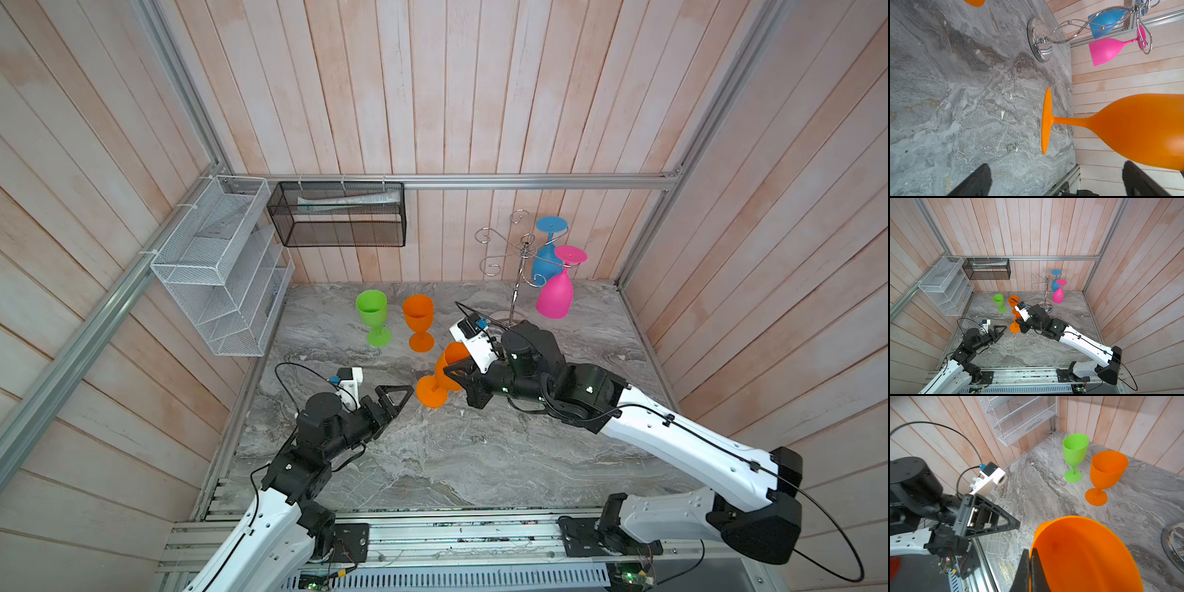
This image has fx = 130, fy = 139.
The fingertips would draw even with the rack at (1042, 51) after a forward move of 430 mm.
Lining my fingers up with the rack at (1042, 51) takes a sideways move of 43 mm left.
